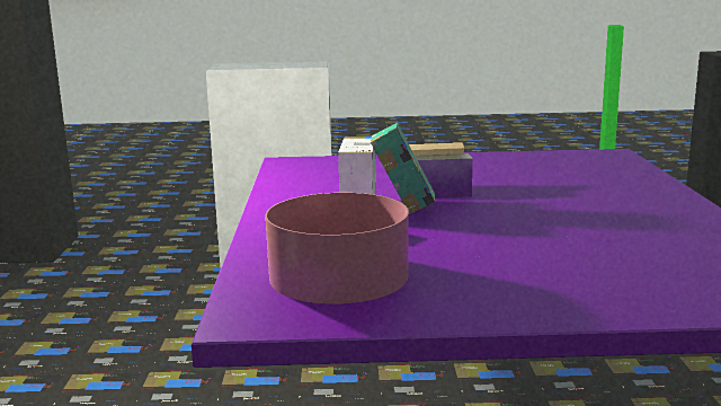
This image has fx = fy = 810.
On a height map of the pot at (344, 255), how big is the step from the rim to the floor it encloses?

82 mm

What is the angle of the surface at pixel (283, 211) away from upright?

0°

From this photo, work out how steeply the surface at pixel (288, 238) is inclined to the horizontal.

90°

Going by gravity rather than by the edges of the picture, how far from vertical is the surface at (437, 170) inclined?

0°

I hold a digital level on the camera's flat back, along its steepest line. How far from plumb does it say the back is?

17°

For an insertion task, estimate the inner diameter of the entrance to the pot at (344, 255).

174 mm

